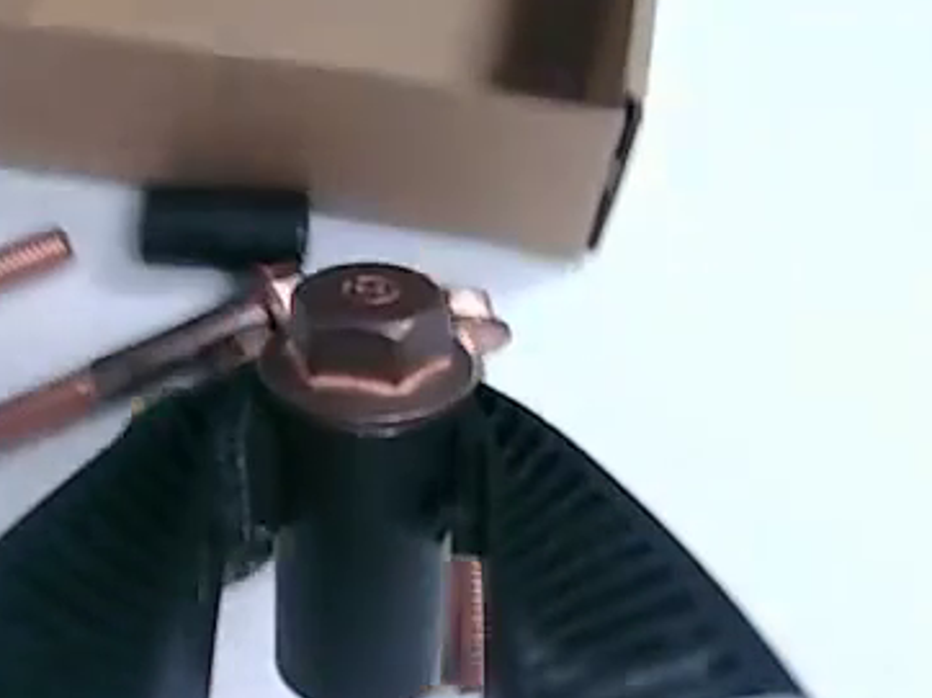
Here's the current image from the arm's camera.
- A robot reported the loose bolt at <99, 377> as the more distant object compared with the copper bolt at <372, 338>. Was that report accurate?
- yes
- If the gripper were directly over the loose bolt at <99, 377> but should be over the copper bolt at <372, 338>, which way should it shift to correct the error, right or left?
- right
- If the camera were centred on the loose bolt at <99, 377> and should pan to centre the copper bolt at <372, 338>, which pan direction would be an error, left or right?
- left
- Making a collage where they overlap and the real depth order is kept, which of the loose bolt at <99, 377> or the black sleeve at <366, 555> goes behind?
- the loose bolt
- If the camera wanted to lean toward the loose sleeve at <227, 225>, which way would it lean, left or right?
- left
